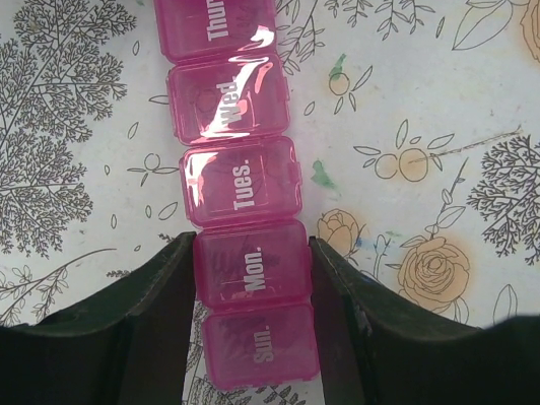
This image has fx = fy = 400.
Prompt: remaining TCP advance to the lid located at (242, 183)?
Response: 7 mm.

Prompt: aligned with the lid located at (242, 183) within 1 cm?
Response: No.

